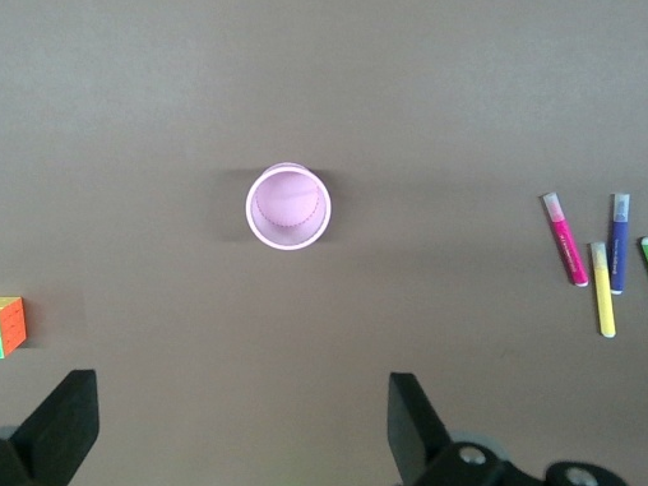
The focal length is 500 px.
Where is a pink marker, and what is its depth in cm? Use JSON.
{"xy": [569, 249], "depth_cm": 62.7}
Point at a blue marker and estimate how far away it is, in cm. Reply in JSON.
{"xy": [620, 199], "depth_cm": 61.9}
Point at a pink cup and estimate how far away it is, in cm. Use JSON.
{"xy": [288, 199], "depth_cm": 62.0}
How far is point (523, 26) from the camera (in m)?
0.585
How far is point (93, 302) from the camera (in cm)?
65.1
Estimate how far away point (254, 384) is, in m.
0.672
